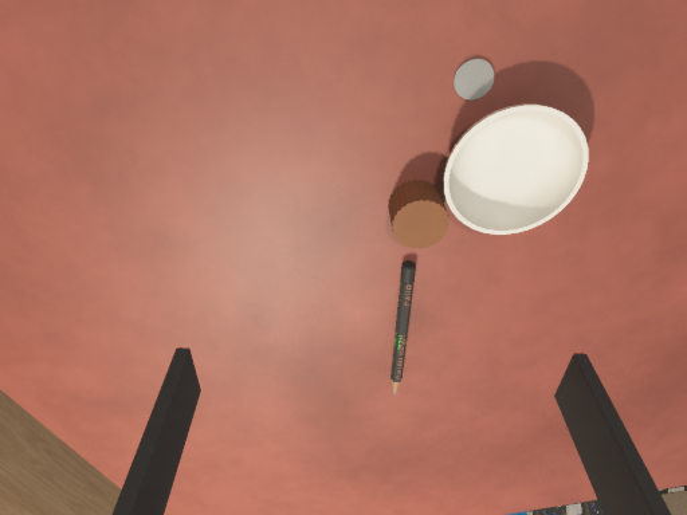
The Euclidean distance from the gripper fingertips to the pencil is 0.249 meters.
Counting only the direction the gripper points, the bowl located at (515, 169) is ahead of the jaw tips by 0.192 meters.
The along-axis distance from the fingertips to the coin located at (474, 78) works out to 0.194 meters.
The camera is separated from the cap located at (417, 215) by 0.290 meters.
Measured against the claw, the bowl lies right.
